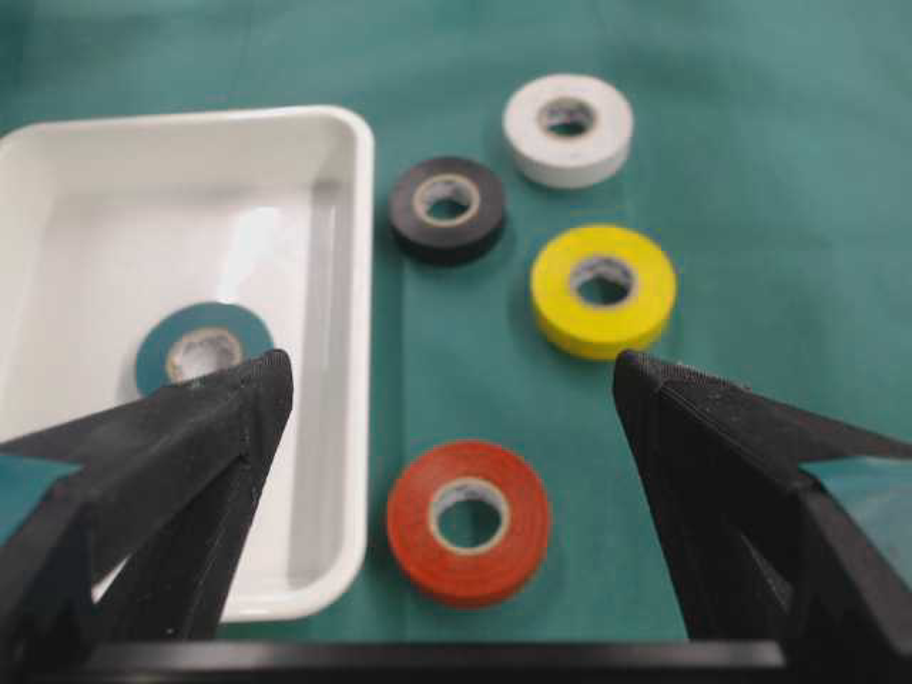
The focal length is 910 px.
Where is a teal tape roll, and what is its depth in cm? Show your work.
Location: (204, 338)
Edges: (137, 361), (260, 319)
Apparent size = √((260 − 137)² + (361 − 319)²) = 130 px
True size ≈ 6.6 cm
Distance from the camera = focal length × true size ÷ apparent size = 910 × 6.6 ÷ 130 = 46.2 cm
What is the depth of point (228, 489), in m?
0.140
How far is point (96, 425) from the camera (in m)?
0.117
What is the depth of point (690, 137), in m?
0.559
